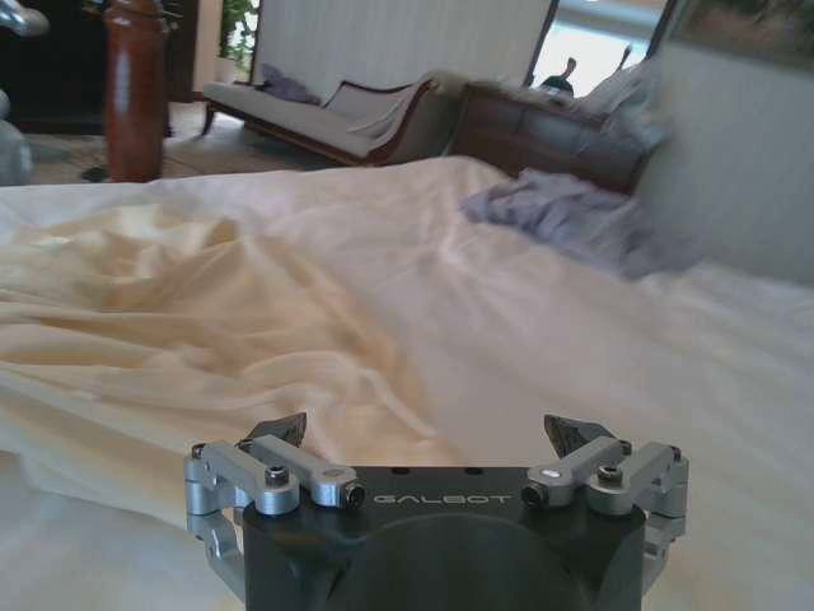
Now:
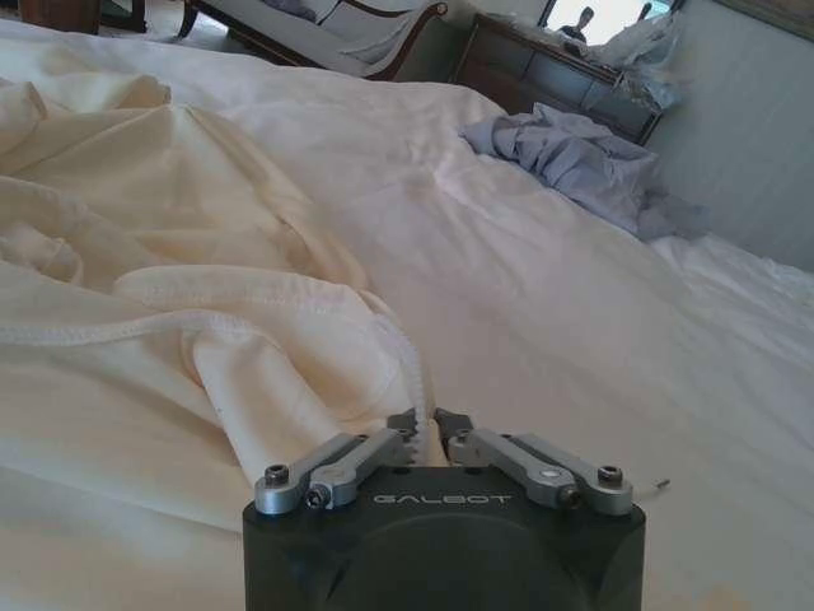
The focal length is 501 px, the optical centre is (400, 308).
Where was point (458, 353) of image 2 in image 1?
[468, 395]
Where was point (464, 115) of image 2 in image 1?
[463, 186]
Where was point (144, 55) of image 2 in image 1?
[205, 188]
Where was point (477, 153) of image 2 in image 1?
[477, 221]
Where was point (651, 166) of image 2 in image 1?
[632, 212]
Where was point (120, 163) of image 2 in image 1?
[215, 286]
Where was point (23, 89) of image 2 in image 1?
[158, 250]
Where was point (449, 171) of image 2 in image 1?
[452, 244]
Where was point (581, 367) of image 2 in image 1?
[566, 396]
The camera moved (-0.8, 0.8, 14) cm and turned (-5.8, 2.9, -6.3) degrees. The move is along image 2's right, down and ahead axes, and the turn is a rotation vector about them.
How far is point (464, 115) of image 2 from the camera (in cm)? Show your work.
Match in image 1: (463, 186)
Lens distortion: small
Corrected for the turn = (463, 186) rotated by (5.8, -2.9, 6.3) degrees = (455, 138)
Parallax in y = 138 - 115 = 23 px
Pixels from centre = 138 - 308 = -170 px
Depth = (focal length × move down - pixels from centre × move ahead) / parallax = (501 × 0.8 - (-170) × 14) / 23 = (400.8 - (-2380)) / 23 = 2780.8 / 23 = 120.9 cm
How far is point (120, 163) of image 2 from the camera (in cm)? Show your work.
Match in image 1: (215, 286)
Lens distortion: small
Corrected for the turn = (215, 286) rotated by (5.8, -2.9, 6.3) degrees = (190, 212)
Parallax in x = 190 - 120 = 70 px
Pixels from centre = 190 - 400 = -210 px
Depth = (focal length × move right - pixels from centre × move ahead) / parallax = (501 × (-0.8) - (-210) × 14) / 70 = (-400.8 - (-2940)) / 70 = 2539.2 / 70 = 36.3 cm
